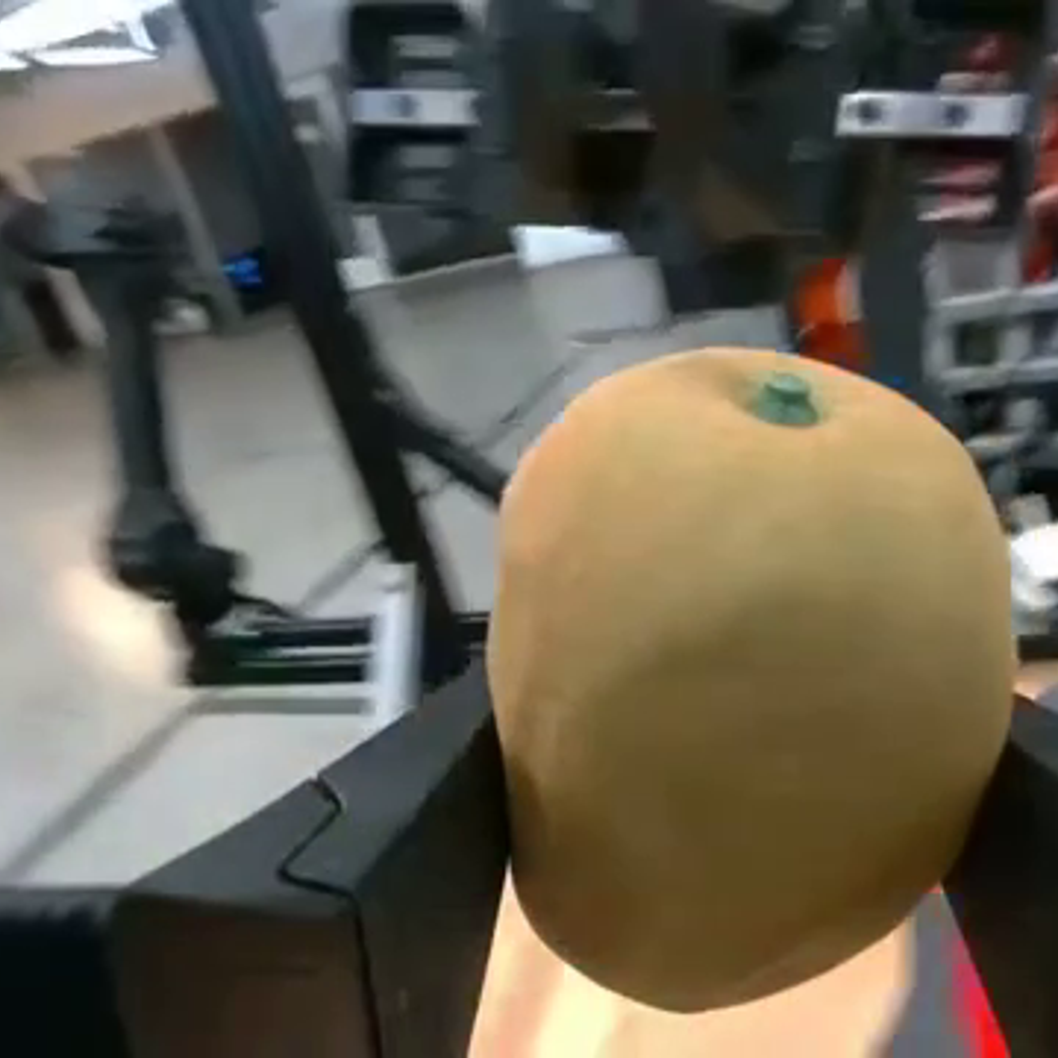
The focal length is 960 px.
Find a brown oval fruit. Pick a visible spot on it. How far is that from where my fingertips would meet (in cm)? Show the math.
Where the fingertips would meet: pixel (708, 699), depth ≈ 10.9 cm
Brown oval fruit: pixel (750, 645), depth ≈ 7.5 cm
Forward = object depth - fingertip depth = 7.5 - 10.9 = -3.4 cm
Right of the fingertips ≈ 0.0 cm
Down from the fingertips ≈ -1.0 cm
Straight-line distance = √(forward² + right² + down²) = √((-3.4)² + 0.0² + (-1.0)²) = 3.5 cm
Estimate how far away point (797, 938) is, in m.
0.086
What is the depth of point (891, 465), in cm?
7.9
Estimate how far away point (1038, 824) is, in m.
0.077
